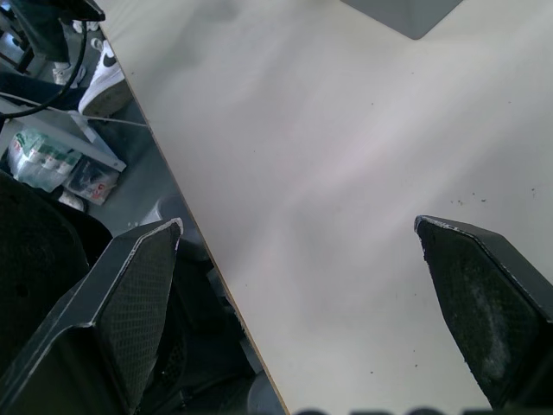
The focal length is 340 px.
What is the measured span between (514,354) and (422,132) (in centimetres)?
12.5

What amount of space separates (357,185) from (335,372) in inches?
3.51

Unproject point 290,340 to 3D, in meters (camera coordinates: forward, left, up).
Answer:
(0.164, -0.007, -0.066)

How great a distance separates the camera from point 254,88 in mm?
236

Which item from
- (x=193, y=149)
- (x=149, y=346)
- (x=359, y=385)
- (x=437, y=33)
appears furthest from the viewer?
(x=193, y=149)

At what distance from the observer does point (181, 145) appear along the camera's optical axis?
253mm

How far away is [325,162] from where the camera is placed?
0.619 feet

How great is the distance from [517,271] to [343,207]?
0.110 meters

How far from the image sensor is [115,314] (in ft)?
0.200

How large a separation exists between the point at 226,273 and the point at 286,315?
1.80 inches

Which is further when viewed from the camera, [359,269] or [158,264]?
[359,269]

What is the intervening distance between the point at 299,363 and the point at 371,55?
173mm

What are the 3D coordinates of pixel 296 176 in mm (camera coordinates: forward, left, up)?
(194, -11, 16)

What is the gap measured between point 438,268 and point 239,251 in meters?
0.125

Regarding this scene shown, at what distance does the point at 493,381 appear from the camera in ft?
0.224

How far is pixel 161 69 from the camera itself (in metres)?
0.303

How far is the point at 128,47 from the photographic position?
13.75 inches

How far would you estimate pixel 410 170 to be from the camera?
0.163 m

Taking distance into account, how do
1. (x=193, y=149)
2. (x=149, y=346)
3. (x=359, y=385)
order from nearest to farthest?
(x=149, y=346)
(x=359, y=385)
(x=193, y=149)

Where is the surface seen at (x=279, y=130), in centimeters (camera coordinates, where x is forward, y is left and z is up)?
(21.2, -0.1, 4.6)

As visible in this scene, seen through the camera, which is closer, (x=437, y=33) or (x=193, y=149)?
(x=437, y=33)

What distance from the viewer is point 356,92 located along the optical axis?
0.194 m

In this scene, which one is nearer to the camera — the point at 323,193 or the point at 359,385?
the point at 359,385
